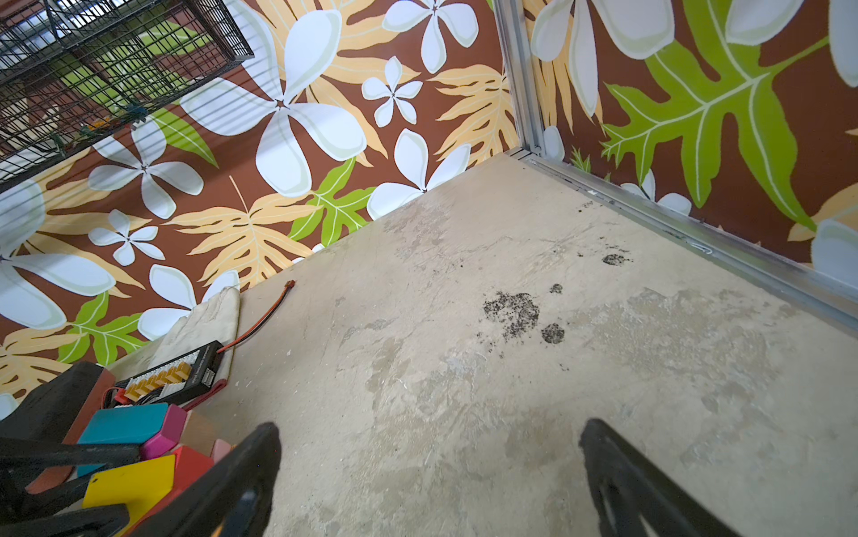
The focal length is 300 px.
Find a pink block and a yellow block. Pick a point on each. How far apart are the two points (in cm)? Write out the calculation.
Pink block: pixel (162, 442), depth ~ 21.7 cm
Yellow block: pixel (135, 485), depth ~ 19.3 cm
Offset across the image ~ 1.3 cm
Depth offset = 21.7 - 19.3 = 2.4 cm
Straight-line distance = sqrt(offset across the image**2 + depth offset**2) = sqrt(1.3**2 + 2.4**2) = 2.7 cm
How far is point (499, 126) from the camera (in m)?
0.571
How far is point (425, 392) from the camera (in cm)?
26.2
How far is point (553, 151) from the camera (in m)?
0.568
